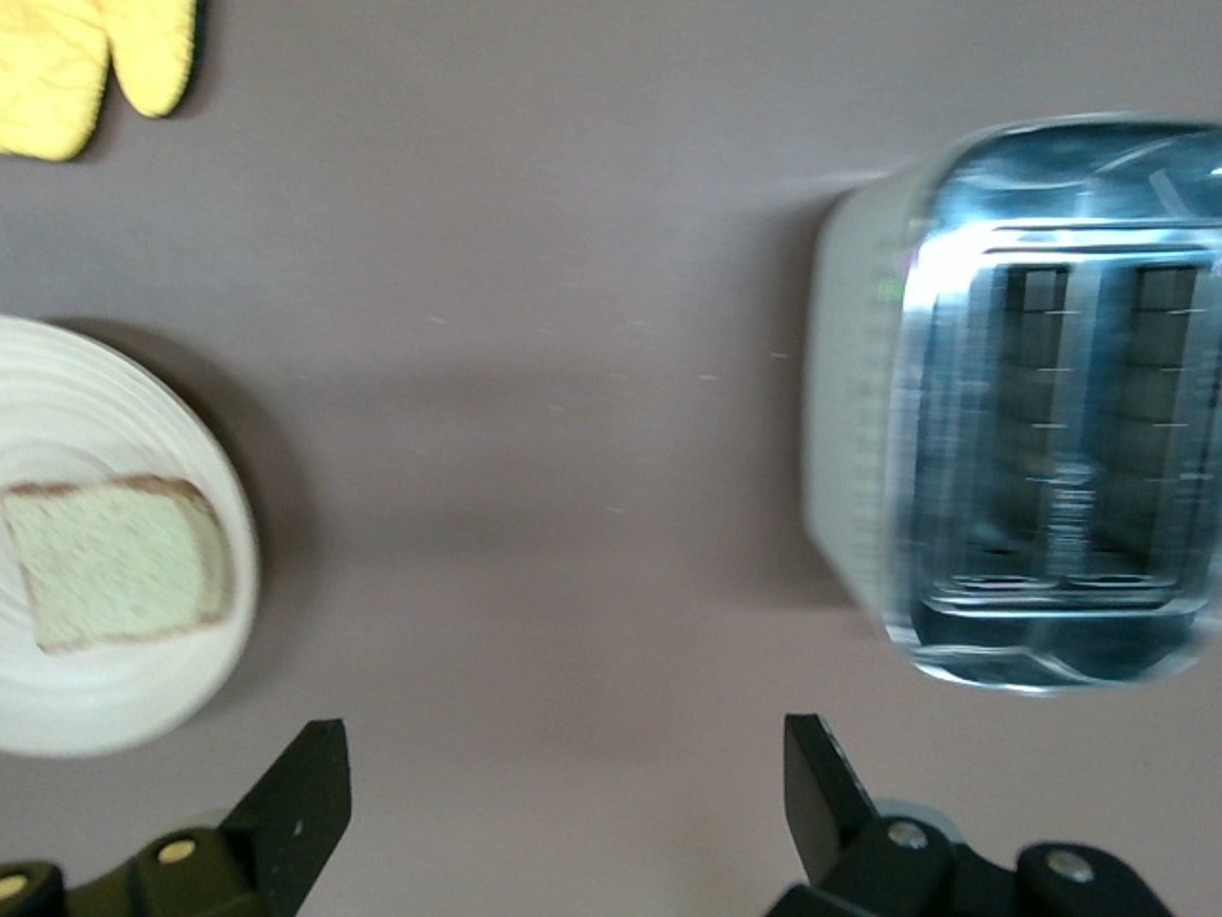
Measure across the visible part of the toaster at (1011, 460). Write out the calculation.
True size ≈ 24.5 cm
Edge pixels: (1011, 125), (1011, 690)
Apparent size = 690 - 125 = 565 px
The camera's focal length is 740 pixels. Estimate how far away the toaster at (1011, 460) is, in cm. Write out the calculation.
Distance from the camera = focal length × true size / apparent size = 740 × 24.5 / 565 = 32.1 cm
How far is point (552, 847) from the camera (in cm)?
56.6
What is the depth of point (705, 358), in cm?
48.2
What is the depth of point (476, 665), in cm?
53.4
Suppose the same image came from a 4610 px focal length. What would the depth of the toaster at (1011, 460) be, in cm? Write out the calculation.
Distance from the camera = focal length × true size / apparent size = 4610 × 24.5 / 565 = 199.9 cm
